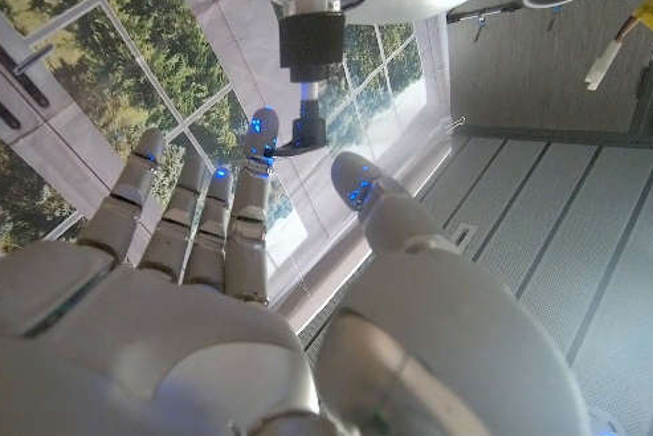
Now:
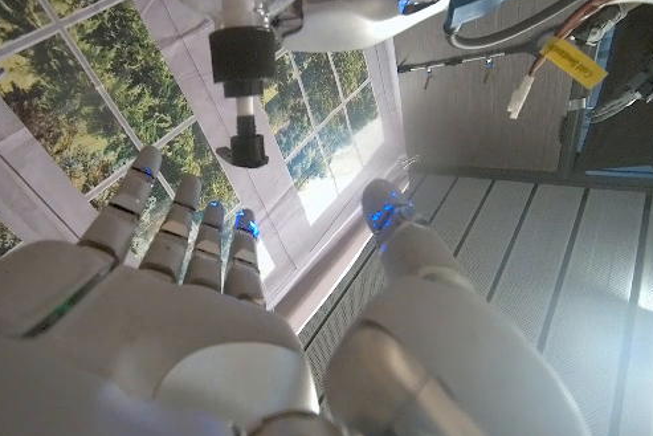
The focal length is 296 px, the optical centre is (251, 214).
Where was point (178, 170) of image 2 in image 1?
[214, 140]
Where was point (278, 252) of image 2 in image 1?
[311, 220]
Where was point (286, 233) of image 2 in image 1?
[320, 202]
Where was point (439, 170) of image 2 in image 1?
[485, 133]
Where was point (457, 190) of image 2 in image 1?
[505, 154]
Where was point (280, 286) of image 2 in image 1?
[311, 255]
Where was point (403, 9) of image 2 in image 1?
out of view
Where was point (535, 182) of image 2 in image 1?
[600, 144]
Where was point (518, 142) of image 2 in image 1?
[584, 99]
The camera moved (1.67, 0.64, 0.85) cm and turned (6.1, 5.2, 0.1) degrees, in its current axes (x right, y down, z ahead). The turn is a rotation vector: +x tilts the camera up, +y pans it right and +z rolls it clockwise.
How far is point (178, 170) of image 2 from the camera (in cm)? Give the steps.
Same point in image 1: (214, 140)
Lens distortion: small
Corrected for the turn = (214, 140) rotated by (-6.1, -5.2, -0.1) degrees = (187, 172)
Disparity in x = 187 − 178 = 9 px, too small to triangulate
Estimated depth ≈ 54.1 cm
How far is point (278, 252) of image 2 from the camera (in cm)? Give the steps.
Same point in image 1: (311, 220)
Lens distortion: small
Corrected for the turn = (311, 220) rotated by (-6.1, -5.2, -0.1) degrees = (284, 251)
Disparity in x = 284 − 278 = 6 px, too small to triangulate
Estimated depth ≈ 73.2 cm
